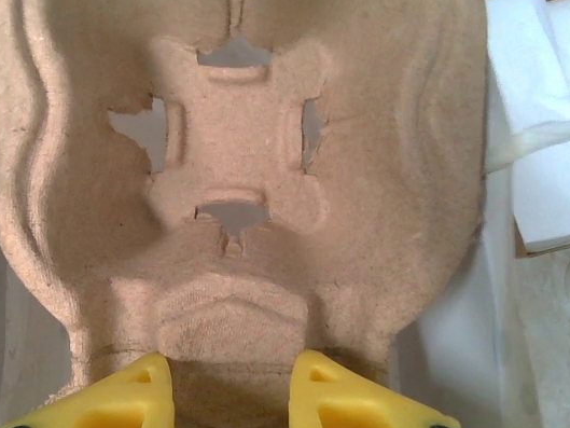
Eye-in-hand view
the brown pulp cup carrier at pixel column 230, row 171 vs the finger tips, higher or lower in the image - Higher
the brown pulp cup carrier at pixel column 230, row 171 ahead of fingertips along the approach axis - 54 mm
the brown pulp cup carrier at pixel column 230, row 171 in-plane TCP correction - Left: 0 mm, then up: 29 mm
